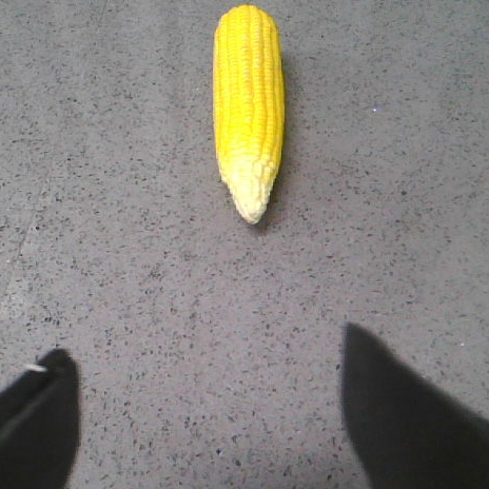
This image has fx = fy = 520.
<question>Straight-line distance, gripper fingertips to the corn at [248, 89]? I need it in cm. No need to be exact. Reply in plain English.</question>
<answer>The fingertips are 25 cm from the corn at [248, 89].</answer>
